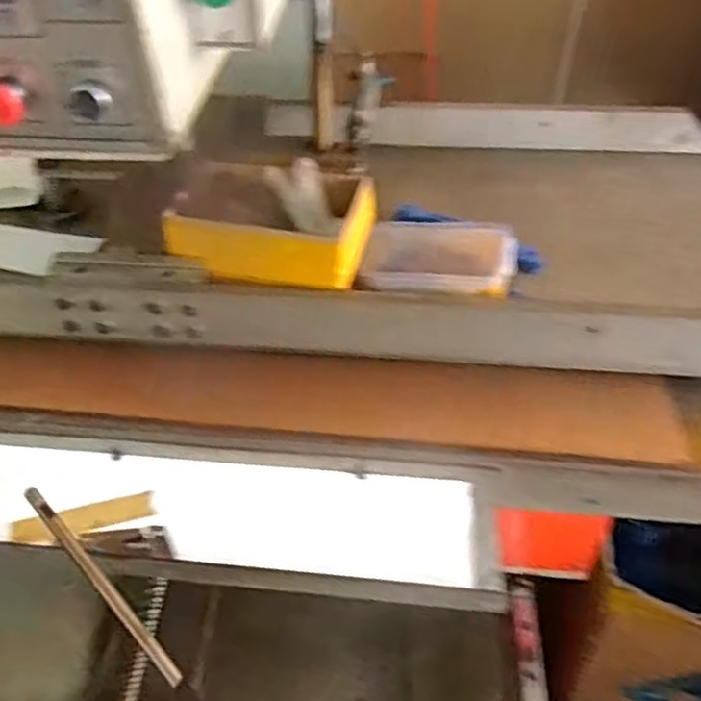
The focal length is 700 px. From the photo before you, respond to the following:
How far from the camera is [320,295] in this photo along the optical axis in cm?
80.5

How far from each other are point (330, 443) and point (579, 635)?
602 mm

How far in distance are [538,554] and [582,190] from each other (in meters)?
0.516

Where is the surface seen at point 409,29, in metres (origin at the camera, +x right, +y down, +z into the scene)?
(0.162, -0.898, 1.926)

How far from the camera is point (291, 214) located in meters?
0.821

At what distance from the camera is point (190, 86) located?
0.589 meters

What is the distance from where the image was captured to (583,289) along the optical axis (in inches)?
35.99

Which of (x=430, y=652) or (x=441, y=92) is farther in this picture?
(x=441, y=92)

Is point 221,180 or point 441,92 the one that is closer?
point 221,180

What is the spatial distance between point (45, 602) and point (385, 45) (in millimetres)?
1609

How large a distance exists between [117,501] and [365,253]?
40.0cm

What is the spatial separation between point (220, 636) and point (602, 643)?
57.1 cm

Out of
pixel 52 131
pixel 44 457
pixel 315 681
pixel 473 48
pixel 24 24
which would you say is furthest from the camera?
pixel 473 48

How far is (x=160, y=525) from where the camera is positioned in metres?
0.771

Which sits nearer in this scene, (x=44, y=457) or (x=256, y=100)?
(x=44, y=457)

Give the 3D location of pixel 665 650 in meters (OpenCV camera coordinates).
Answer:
(0.471, 0.447, 1.123)

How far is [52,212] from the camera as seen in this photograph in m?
1.021

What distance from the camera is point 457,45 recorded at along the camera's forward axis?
1.973m

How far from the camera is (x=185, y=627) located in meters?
0.986

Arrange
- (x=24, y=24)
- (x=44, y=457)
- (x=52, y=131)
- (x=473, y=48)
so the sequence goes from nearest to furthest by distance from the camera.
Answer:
(x=24, y=24) → (x=52, y=131) → (x=44, y=457) → (x=473, y=48)

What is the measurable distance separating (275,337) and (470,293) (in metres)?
0.229

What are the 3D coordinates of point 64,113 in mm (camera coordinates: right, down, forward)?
(-225, -187, 531)

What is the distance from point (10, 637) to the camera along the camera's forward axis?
1049 millimetres
